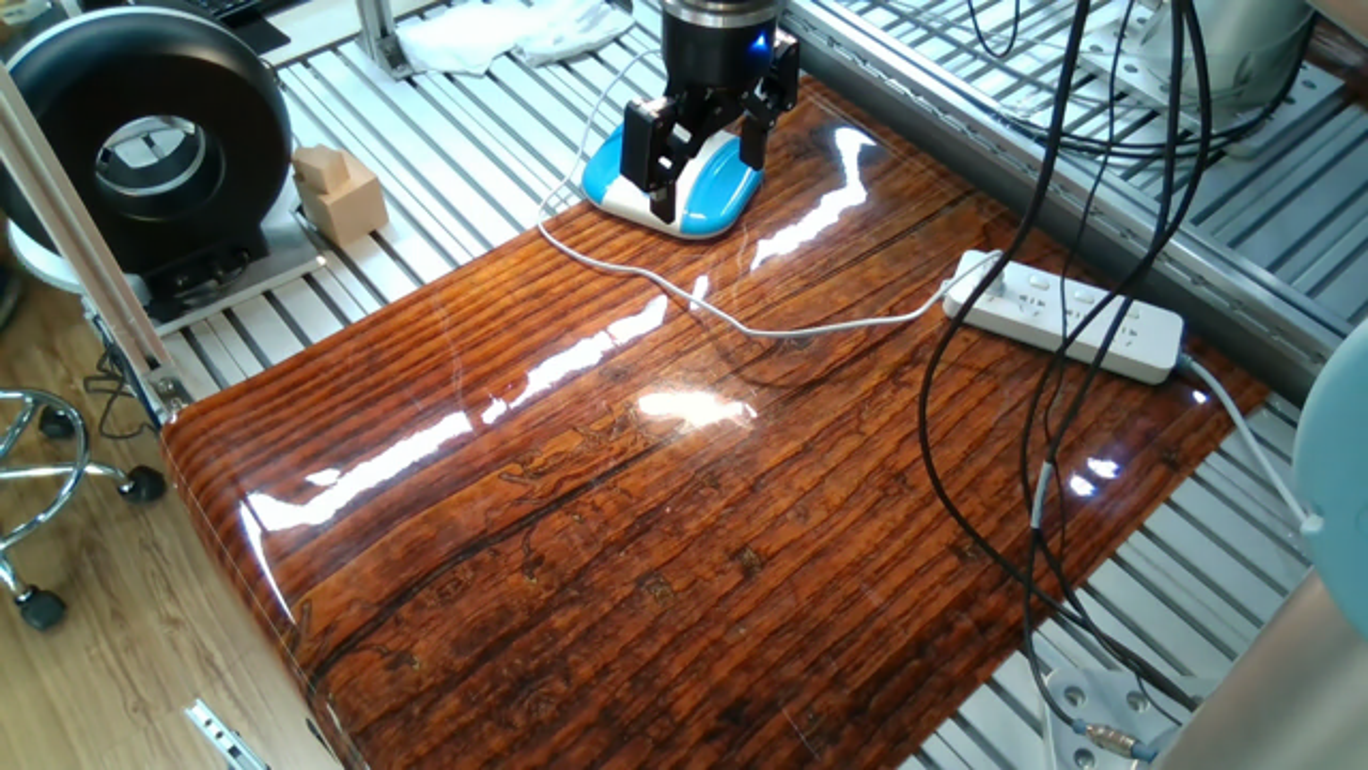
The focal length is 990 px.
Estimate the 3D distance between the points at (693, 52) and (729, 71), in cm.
2.6
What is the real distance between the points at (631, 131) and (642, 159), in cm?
1.9
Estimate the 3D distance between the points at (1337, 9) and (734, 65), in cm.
34.0
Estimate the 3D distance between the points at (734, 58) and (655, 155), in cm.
8.2
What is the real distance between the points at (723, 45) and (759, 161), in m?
0.150
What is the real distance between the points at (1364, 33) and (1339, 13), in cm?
1.1
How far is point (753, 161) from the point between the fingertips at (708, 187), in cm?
4.3
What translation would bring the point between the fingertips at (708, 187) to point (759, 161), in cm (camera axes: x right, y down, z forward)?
3.9, -2.1, 0.7
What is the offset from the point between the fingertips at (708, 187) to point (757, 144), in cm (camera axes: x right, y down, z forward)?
3.7, -3.2, -0.2
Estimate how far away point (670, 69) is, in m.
0.641
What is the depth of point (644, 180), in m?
0.667
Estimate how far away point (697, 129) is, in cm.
66.4
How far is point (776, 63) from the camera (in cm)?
69.6
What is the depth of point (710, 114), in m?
0.659
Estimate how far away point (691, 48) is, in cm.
61.6
